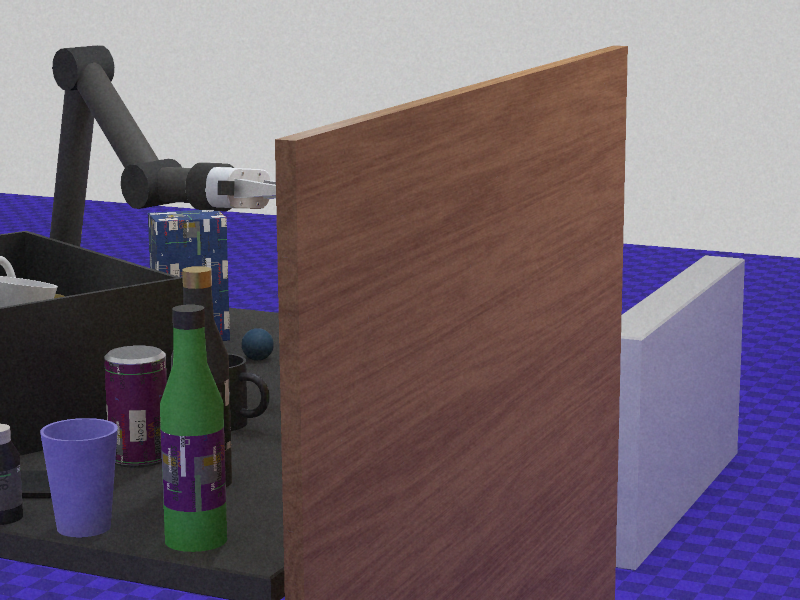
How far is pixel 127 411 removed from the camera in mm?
1933

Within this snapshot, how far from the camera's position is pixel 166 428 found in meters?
1.69

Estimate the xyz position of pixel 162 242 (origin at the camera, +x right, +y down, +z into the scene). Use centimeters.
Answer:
(-32.1, -7.8, 242.5)

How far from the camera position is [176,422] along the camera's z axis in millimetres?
1680

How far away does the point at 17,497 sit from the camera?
1.79 meters

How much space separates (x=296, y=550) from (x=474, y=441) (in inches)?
15.93

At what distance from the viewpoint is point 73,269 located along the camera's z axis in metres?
2.28

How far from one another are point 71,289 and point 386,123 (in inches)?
29.31

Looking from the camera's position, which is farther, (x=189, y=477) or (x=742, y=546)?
(x=742, y=546)

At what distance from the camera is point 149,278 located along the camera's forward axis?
2.14 m

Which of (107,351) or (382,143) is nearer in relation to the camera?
(382,143)

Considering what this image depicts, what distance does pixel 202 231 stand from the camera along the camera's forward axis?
2437mm

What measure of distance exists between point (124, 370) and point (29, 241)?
0.50 metres

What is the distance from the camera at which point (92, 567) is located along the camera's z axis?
1727 millimetres

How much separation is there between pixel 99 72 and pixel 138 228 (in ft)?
15.04

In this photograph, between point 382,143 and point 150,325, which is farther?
point 150,325

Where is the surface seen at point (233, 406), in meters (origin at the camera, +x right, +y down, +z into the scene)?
(-0.192, 0.123, 2.073)
